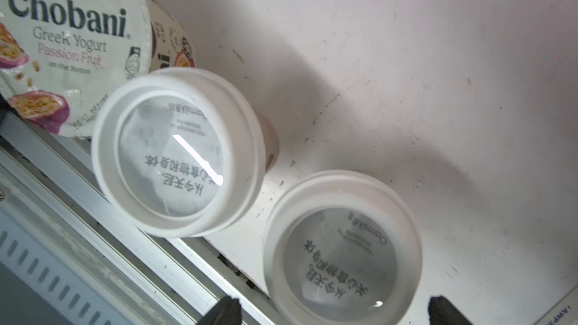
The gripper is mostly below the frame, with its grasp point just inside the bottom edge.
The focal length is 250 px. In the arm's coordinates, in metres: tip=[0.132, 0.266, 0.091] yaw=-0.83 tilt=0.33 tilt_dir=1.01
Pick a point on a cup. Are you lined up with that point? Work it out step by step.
Cup: at (343, 256)
Going straight down, the gripper lands at: (330, 286)
Error right in the picture ≈ 0.006 m
Error up in the picture ≈ 0.014 m
Picture right, in the arm's axes = (cos(yaw), sin(yaw)) = (cos(-0.83), sin(-0.83)) = (0.675, -0.738)
Picture up, in the arm's axes = (-sin(yaw), cos(yaw)) = (0.738, 0.675)
Move = error right × picture right + error up × picture up = 0.006 × (0.675, -0.738) + 0.014 × (0.738, 0.675) = (0.014, 0.005) m
New position = tip + move = (0.132, 0.266) + (0.014, 0.005) = (0.146, 0.271) m
Length of the move = √(0.014² + 0.005²) = 0.015 m
Lined up (within 0.02 m)? 0.015 < 0.02, so yes
